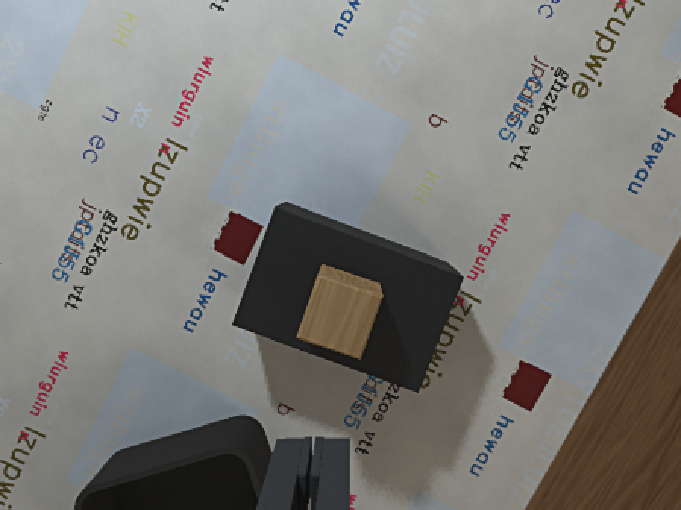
Prompt: how much distance between gripper fingers and the cube at (x=340, y=311)
[m] Roughly is fine.
Response: roughly 0.16 m

Prompt: Determine how far the end effector tips are from the box at (x=396, y=272). [m] Roughly is fine.
Response: roughly 0.21 m

Prompt: What's the horizontal offset of the tray at (x=188, y=481) from the tool tip in this view? [m] Roughly is fine.
Response: left: 0.11 m

Prompt: L/R offset to point (x=102, y=257) from the tips? [m] Roughly is fine.
Response: left: 0.17 m

